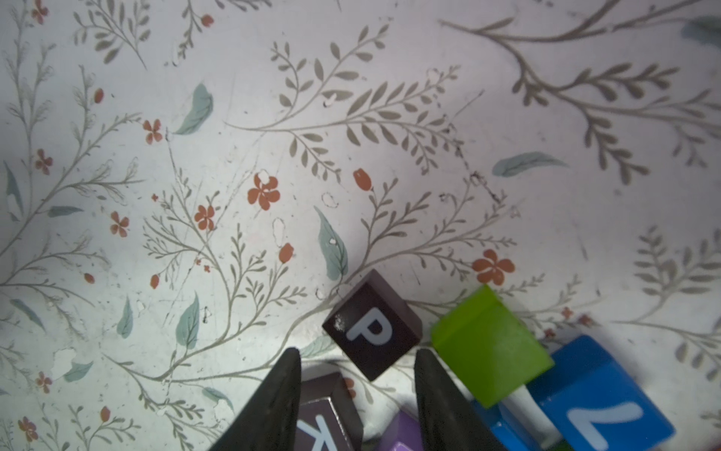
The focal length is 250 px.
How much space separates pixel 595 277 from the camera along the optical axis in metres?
0.095

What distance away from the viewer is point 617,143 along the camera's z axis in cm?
8.9

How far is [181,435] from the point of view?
0.151m

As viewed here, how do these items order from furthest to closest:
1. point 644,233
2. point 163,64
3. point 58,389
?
point 58,389
point 163,64
point 644,233

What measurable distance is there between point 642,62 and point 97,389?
31.5 centimetres

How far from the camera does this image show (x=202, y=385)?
14.3 cm

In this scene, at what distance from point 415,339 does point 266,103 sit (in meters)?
0.113

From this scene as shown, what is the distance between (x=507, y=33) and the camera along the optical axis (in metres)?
0.092

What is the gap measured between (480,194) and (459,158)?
0.016 meters

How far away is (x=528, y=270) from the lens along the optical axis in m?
0.100

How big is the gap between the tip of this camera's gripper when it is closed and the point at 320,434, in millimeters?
43

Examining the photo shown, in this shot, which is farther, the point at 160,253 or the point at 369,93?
the point at 160,253

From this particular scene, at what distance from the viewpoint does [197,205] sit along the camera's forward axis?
130 mm

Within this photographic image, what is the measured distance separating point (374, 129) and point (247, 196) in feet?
0.222

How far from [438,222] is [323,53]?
0.083 m

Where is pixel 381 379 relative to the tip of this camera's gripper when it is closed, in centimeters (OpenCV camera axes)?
(1.1, 1.8, 2.3)

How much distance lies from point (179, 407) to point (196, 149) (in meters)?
0.140

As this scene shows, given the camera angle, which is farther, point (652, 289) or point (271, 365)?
point (271, 365)

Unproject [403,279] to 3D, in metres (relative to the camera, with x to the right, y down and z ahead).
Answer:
(0.020, 0.023, 0.111)

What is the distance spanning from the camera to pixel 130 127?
0.134 meters

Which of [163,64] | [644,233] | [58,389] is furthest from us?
[58,389]

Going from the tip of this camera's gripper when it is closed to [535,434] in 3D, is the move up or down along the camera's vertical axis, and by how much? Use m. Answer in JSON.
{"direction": "down", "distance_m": 0.032}

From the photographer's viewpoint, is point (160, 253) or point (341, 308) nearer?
point (341, 308)

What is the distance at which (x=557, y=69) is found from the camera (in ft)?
0.296

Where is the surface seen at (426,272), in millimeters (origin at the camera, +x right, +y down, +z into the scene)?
(30, 20, 109)

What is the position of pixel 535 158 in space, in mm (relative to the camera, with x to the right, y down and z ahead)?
(67, -22, 95)

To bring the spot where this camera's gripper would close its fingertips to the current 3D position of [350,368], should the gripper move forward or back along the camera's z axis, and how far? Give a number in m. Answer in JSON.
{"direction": "forward", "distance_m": 0.026}
